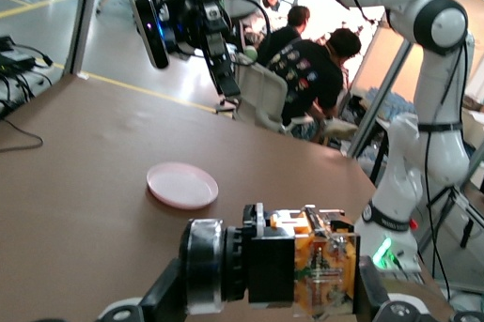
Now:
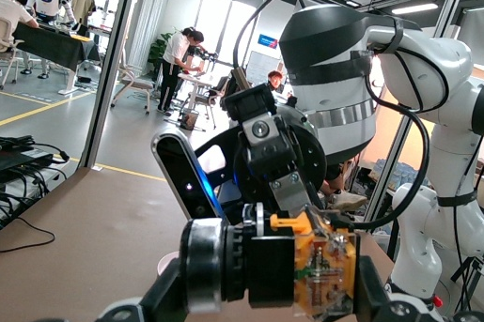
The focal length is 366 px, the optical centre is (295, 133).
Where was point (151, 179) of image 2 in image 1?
[140, 92]
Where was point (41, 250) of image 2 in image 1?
[30, 153]
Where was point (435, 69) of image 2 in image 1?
moved
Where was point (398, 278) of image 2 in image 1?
[378, 201]
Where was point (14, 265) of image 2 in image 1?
[3, 166]
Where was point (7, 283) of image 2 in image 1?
out of view
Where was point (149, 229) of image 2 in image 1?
[138, 140]
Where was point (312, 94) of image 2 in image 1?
moved
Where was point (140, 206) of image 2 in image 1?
[129, 117]
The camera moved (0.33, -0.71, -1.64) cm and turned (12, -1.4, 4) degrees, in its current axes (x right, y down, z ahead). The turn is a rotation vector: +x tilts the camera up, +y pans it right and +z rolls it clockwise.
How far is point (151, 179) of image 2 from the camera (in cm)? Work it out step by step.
Match in image 1: (140, 92)
Lens distortion: small
Without the rotation = (140, 92) rotated by (-12, 1.4, -4) degrees = (150, 179)
Parallax in x = 150 - 151 = -1 px, too small to triangulate
Estimated depth ≈ 144.6 cm
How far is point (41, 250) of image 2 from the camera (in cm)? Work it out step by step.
Match in image 1: (30, 153)
Lens distortion: small
Without the rotation = (30, 153) rotated by (-12, 1.4, -4) degrees = (38, 250)
Parallax in x = 38 - 41 = -3 px, too small to triangulate
Estimated depth ≈ 84.6 cm
